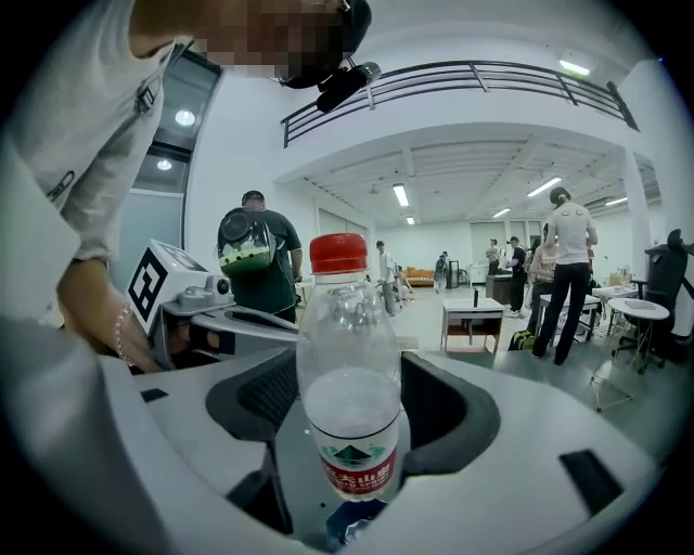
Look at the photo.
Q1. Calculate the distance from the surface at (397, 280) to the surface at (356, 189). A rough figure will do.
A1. 2.3 m.

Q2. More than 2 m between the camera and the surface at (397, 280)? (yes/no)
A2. Yes.

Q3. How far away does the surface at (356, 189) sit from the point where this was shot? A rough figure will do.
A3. 3.5 m.

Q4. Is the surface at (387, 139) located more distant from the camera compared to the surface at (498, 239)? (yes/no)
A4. No.

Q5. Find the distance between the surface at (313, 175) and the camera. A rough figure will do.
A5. 2.7 m.

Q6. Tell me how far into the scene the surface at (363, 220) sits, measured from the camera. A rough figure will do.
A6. 5.7 m.

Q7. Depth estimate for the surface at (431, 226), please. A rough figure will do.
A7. 5.4 m.

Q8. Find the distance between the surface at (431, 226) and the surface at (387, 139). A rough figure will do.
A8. 4.6 m.

